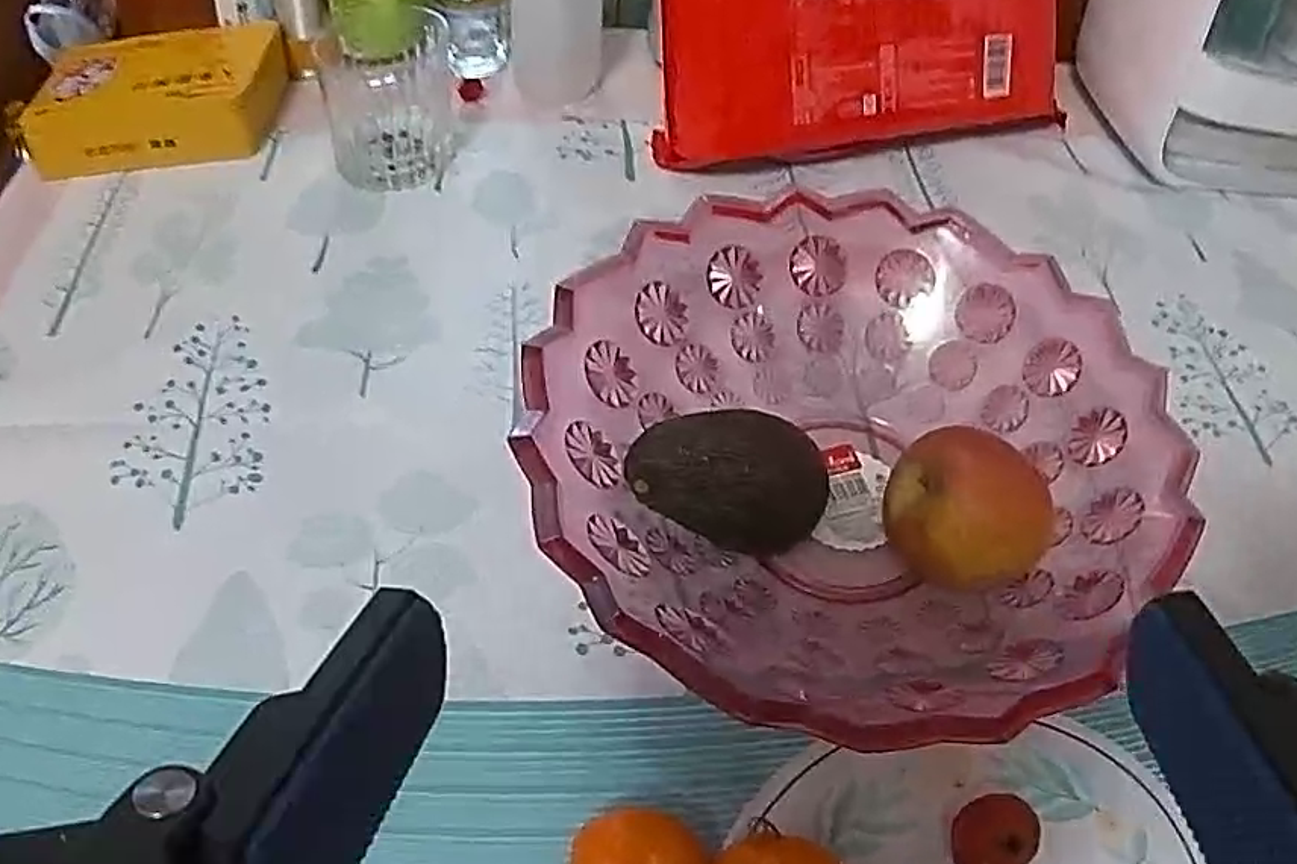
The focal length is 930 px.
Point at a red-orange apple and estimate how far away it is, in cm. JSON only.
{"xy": [970, 516], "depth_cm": 34.5}
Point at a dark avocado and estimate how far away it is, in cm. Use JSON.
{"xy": [743, 482], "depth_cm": 35.1}
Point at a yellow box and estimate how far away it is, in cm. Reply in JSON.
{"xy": [203, 91], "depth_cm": 49.4}
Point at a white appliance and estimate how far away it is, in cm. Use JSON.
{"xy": [1238, 78], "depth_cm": 54.3}
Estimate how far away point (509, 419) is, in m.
0.421
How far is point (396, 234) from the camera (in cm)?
49.7
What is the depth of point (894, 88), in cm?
56.4
